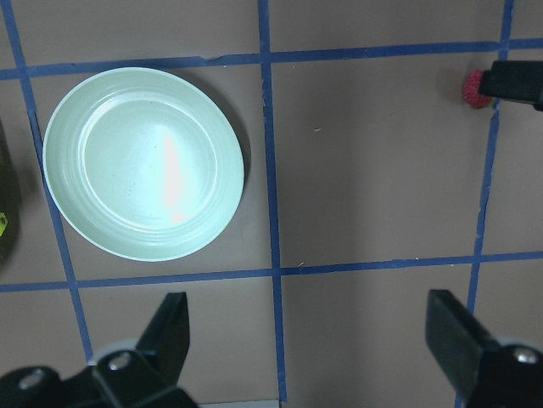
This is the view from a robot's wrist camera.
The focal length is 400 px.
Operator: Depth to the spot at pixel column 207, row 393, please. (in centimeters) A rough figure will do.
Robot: 52
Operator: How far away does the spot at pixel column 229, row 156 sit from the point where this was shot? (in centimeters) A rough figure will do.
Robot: 41
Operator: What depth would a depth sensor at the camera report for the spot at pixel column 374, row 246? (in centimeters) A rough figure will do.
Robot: 46
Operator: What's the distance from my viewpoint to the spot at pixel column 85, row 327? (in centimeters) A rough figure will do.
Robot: 49
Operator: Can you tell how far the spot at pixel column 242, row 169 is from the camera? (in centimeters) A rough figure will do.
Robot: 41
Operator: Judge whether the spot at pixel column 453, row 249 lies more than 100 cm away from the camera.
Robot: No
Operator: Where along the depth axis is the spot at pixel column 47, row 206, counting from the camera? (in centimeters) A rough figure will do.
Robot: 43
